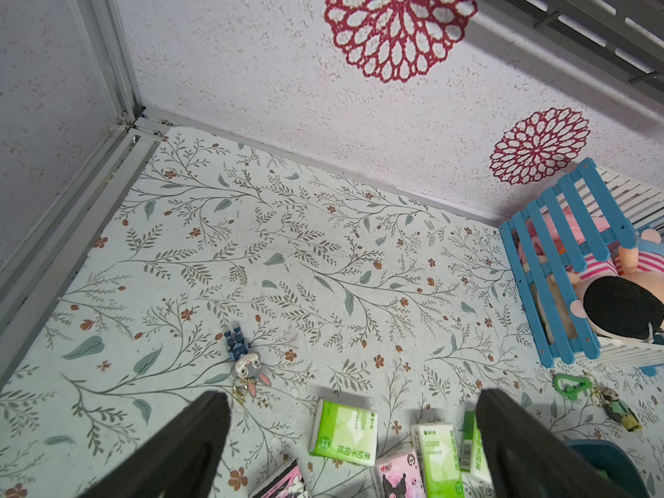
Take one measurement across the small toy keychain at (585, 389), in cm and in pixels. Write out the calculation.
True span ≈ 15.6 cm
Edges: (557, 374), (636, 416)
Span in pixels = √((636 - 557)² + (416 - 374)²) = 89 px
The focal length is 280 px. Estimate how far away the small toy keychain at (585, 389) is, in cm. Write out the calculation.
Depth = focal length · true span / span in pixels = 280 · 15.6 / 89 = 49.1 cm
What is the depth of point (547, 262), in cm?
54.2
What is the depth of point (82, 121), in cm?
41.6
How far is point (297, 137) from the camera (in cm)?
54.9
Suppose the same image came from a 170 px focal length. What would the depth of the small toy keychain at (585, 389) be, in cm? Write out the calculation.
Depth = focal length · true span / span in pixels = 170 · 15.6 / 89 = 29.8 cm
